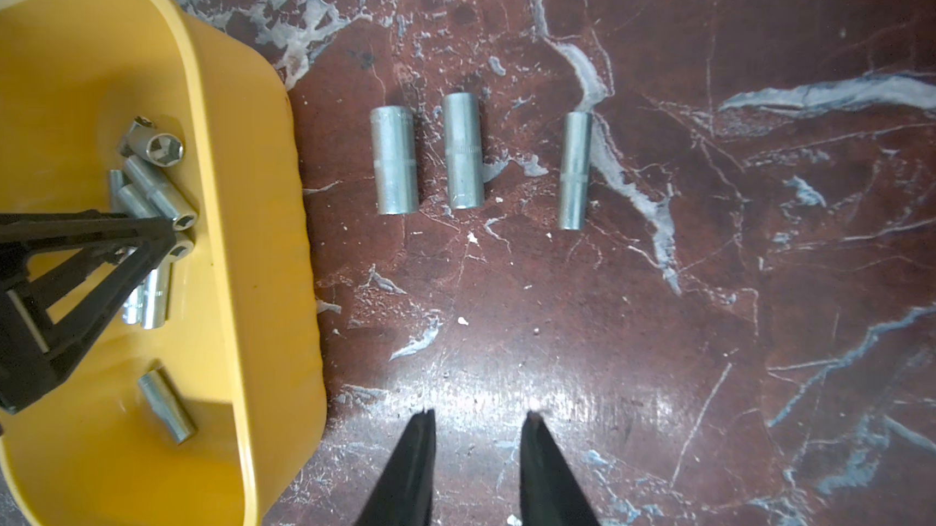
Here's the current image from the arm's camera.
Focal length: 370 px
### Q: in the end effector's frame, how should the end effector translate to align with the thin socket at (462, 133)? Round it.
left by 0 in / up by 2 in

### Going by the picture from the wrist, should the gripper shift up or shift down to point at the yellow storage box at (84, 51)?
up

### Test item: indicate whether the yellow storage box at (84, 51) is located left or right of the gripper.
left

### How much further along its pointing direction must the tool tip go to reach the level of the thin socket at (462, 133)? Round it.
4 in

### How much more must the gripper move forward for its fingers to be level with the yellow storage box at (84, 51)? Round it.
6 in

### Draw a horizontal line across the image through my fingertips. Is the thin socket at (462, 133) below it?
no

